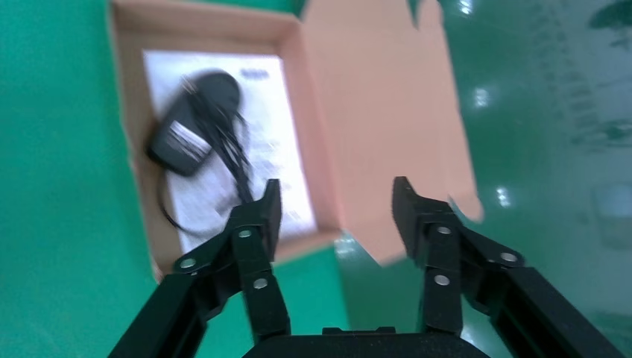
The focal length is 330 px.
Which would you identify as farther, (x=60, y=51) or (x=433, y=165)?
(x=433, y=165)

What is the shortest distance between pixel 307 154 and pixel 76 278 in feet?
0.790

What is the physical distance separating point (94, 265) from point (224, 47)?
246 millimetres

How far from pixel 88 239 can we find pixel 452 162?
1.343 feet

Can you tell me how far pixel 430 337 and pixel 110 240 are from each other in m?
0.288

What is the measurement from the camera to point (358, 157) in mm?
357

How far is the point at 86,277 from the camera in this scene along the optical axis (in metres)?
0.262

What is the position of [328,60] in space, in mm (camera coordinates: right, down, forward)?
(11, -135, 357)

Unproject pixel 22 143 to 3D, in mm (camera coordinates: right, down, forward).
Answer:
(-230, -30, 250)

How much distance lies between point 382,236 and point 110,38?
327 millimetres

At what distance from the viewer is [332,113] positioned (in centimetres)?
34.9

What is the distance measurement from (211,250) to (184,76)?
0.269m

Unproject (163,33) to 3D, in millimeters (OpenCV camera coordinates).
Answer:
(-151, -146, 315)

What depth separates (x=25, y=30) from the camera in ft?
0.852

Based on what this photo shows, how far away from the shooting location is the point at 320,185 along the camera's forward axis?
1.185 feet

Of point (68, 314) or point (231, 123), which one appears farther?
point (231, 123)

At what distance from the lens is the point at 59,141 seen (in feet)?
0.864

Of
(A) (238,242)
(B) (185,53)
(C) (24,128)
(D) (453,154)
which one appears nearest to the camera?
(A) (238,242)

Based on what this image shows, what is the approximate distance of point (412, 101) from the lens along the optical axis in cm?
40.6

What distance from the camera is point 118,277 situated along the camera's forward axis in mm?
274

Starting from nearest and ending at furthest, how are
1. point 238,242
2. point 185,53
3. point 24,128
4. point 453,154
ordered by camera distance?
point 238,242 → point 24,128 → point 185,53 → point 453,154

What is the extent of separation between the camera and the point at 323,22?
0.360 m

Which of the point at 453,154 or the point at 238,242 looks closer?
the point at 238,242
